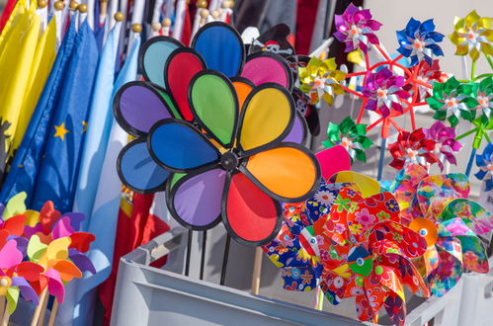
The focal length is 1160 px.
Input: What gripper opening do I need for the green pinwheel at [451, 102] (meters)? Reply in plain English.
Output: To grasp the green pinwheel at [451, 102], the gripper must open about 0.08 metres.
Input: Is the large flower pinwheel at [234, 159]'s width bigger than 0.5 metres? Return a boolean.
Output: false
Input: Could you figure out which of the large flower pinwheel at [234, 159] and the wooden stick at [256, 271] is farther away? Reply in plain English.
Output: Depth comparison of the large flower pinwheel at [234, 159] and the wooden stick at [256, 271]: the farther is the wooden stick.
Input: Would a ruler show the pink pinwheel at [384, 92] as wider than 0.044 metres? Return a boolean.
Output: true
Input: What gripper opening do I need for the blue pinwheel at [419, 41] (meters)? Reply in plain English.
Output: To grasp the blue pinwheel at [419, 41], the gripper must open about 0.07 metres.
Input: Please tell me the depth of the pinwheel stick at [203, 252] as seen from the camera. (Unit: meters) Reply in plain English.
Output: The distance from the camera to the pinwheel stick at [203, 252] is 1.91 metres.
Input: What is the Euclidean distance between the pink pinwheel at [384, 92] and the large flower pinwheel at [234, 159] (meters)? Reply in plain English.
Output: The pink pinwheel at [384, 92] and the large flower pinwheel at [234, 159] sit about 0.31 metres from each other.
